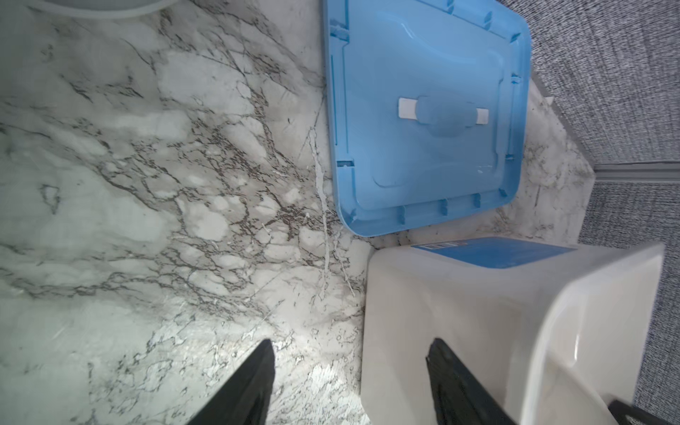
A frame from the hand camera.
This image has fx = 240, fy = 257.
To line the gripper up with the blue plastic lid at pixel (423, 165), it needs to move 9.3 cm to the right.
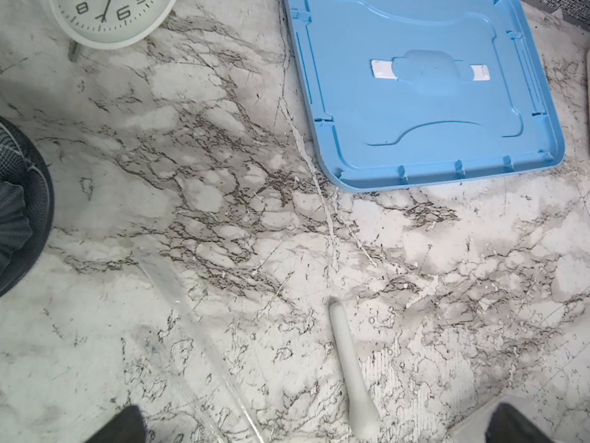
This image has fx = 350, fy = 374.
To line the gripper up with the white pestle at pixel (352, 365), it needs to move 3.3 cm to the right.
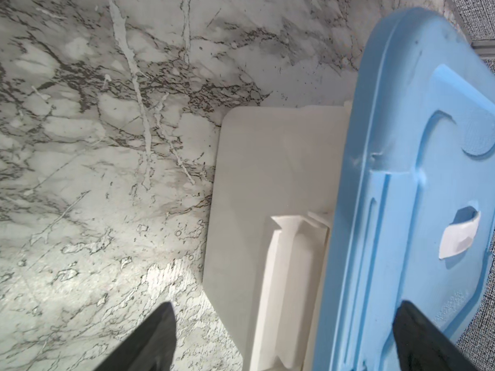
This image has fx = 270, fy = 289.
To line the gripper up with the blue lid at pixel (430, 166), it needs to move 8.1 cm to the right.
